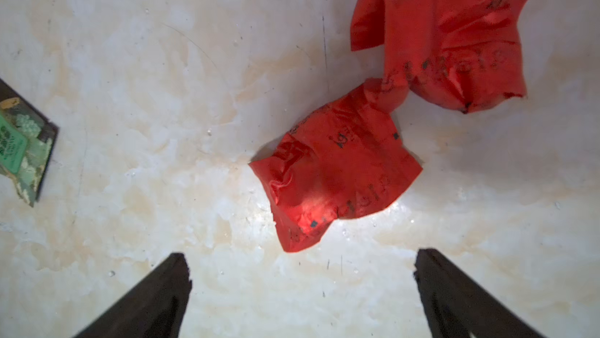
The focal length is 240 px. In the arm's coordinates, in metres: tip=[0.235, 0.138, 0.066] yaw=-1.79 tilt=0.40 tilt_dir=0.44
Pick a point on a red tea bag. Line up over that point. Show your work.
Red tea bag: pixel (442, 16)
Going straight down, the gripper lands at: (315, 231)
Error right in the picture ~ 0.048 m
Error up in the picture ~ 0.091 m
Picture right, in the arm's axes = (cos(yaw), sin(yaw)) = (cos(-1.79), sin(-1.79)) = (-0.217, -0.976)
Picture up, in the arm's axes = (-sin(yaw), cos(yaw)) = (0.976, -0.217)
Move = error right * picture right + error up * picture up = 0.048 * (-0.217, -0.976) + 0.091 * (0.976, -0.217) = (0.078, -0.067) m
New position = tip + move = (0.235, 0.138) + (0.078, -0.067) = (0.313, 0.071) m
Distance to move = sqrt(0.078**2 + (-0.067)**2) = 0.103 m
Already lined up (within 0.02 m)? 0.103 >= 0.02, so no
